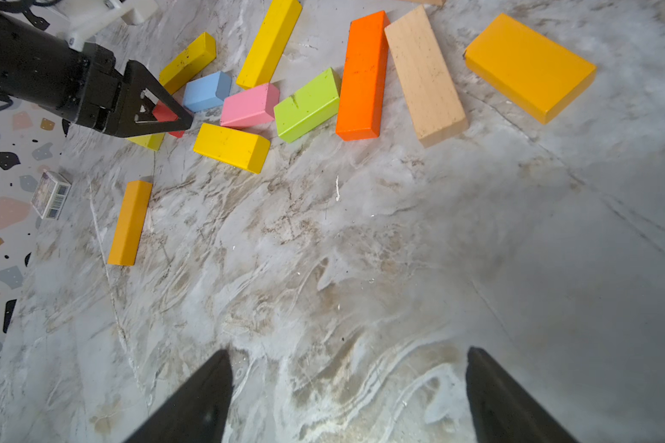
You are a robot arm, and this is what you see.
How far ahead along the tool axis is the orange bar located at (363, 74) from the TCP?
6.2 in.

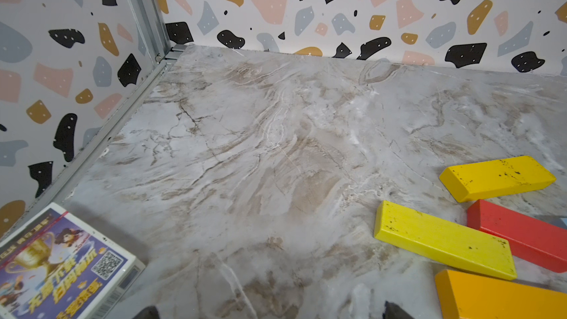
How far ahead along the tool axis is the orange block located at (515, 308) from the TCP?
1.3 in.

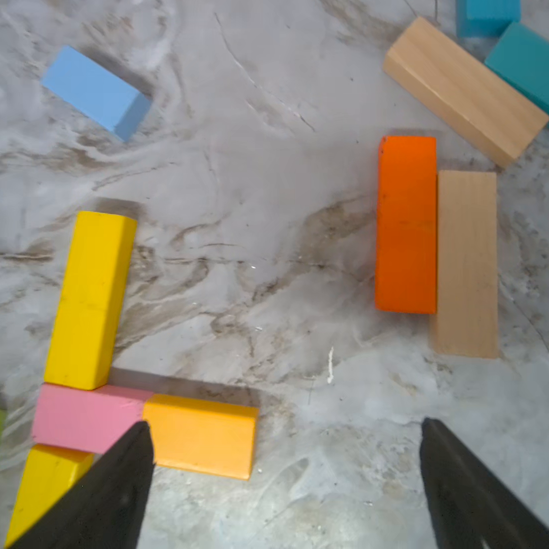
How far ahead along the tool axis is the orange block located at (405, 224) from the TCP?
4.0 in.

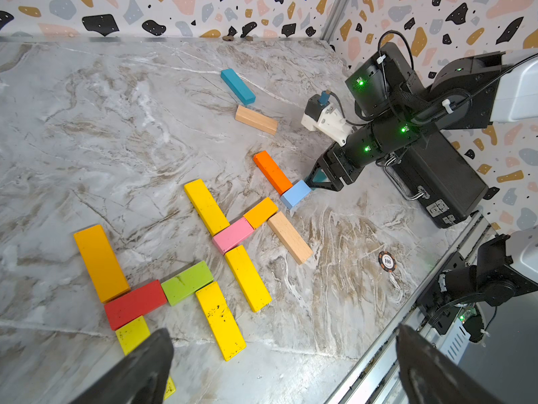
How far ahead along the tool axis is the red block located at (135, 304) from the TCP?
5.2 in.

